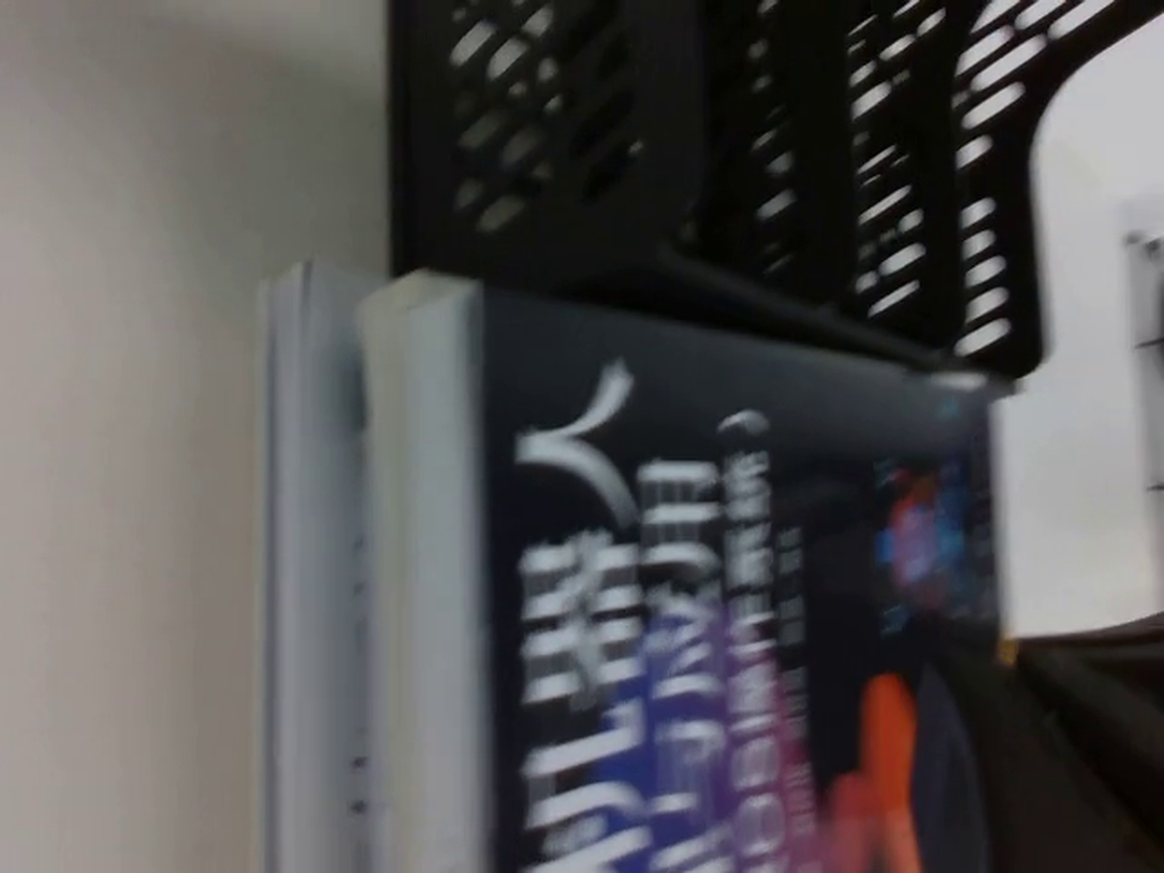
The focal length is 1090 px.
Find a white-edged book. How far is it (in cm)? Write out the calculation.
Position in the image: (311, 582)
Endpoints: (257, 566), (365, 568)
Size in the image = sqrt((365 - 257)**2 + (568 - 566)**2) = 108 px
Real size ~ 2.1 cm
Distance = focal length * real size / size in the image = 1090 * 2.1 / 108 = 21.2 cm
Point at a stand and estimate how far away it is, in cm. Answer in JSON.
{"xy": [728, 148], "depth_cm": 45.2}
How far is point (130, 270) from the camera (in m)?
0.271
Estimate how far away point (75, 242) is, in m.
0.262
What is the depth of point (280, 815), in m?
0.210
